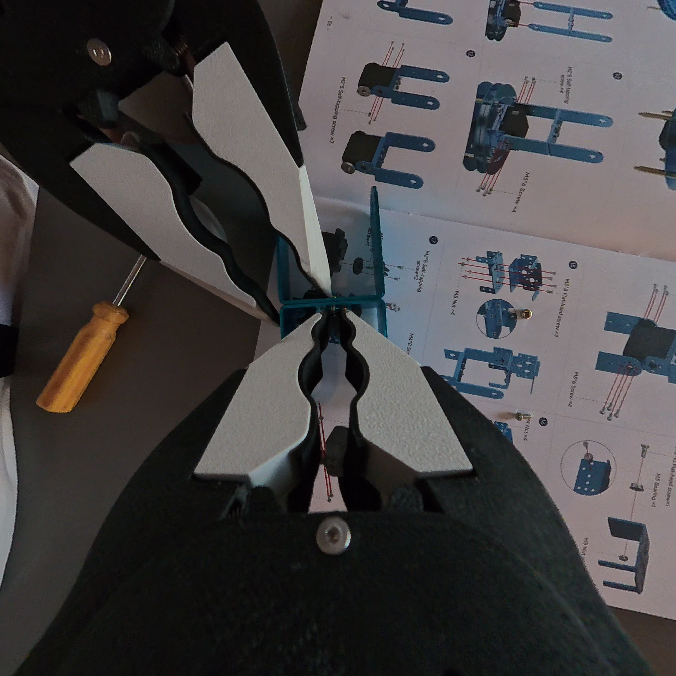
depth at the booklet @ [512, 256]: 7 in
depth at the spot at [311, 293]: 7 in
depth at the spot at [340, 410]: 7 in
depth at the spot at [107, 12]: 3 in
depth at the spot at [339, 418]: 7 in
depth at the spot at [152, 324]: 7 in
